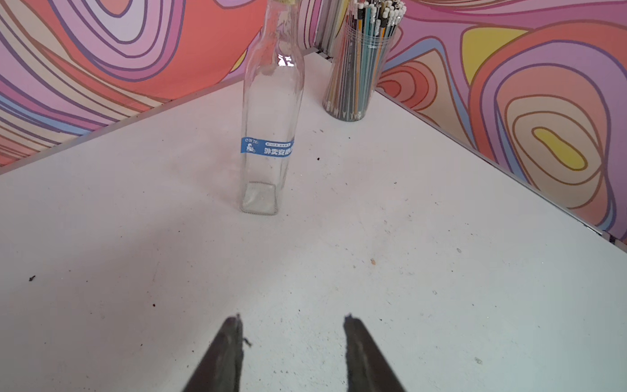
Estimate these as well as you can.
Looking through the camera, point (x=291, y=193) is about 16.6 in away.
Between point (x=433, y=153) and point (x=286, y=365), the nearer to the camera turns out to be point (x=286, y=365).
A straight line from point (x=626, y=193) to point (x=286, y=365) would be 23.0 in long.
